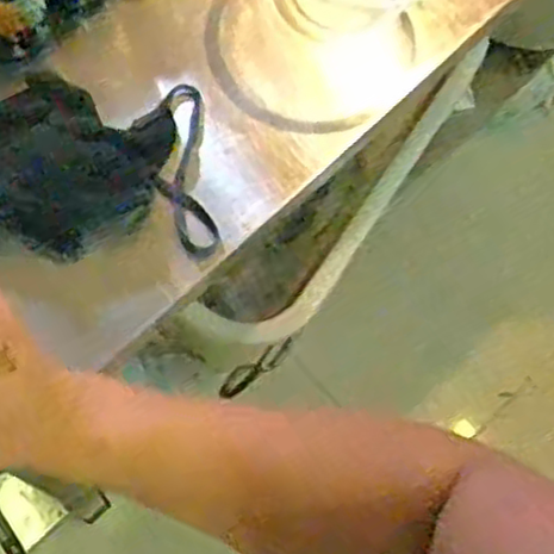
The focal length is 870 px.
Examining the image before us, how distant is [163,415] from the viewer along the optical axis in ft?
1.523

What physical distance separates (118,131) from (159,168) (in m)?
0.044

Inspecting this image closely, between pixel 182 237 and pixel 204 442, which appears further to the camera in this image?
pixel 182 237

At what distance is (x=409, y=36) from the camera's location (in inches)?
31.13

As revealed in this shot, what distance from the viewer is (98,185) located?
0.684 m

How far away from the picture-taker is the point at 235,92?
28.57 inches

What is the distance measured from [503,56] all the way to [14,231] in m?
1.272

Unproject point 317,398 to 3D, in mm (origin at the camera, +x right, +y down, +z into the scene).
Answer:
(64, 204, 1512)

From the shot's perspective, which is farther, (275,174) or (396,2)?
(396,2)

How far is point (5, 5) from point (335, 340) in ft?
3.229

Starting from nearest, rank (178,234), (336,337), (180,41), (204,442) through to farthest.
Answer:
(204,442) → (178,234) → (180,41) → (336,337)

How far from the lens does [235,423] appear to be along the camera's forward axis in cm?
47.2

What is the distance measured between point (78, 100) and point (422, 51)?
1.051 ft

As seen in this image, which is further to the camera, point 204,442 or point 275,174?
point 275,174

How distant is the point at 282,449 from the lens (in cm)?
46.9

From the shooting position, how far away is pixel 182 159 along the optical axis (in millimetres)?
698

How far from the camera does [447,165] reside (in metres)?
1.461

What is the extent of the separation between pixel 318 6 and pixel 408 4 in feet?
0.260

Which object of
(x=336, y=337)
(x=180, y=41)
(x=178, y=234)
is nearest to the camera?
(x=178, y=234)

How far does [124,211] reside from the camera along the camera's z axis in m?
0.688

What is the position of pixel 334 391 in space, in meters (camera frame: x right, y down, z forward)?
(0.092, 0.191, 1.513)

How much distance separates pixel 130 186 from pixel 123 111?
6.6 cm

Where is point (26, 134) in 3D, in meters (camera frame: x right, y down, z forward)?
(-0.199, -0.114, 0.670)
